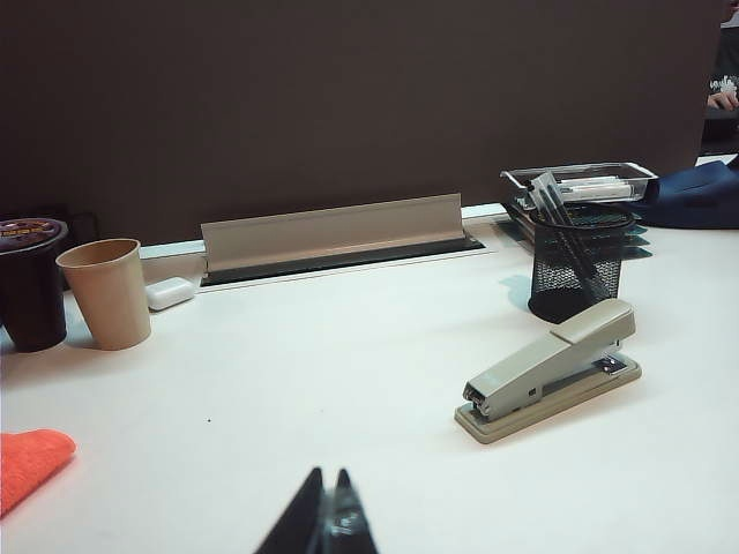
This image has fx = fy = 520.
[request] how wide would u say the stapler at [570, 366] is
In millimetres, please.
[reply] 54 mm
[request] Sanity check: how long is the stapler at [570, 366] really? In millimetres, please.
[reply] 151 mm
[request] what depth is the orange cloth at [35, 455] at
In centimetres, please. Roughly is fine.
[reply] 36 cm
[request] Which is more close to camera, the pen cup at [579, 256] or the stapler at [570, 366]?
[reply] the stapler
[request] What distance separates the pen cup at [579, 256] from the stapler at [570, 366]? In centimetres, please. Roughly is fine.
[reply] 14 cm
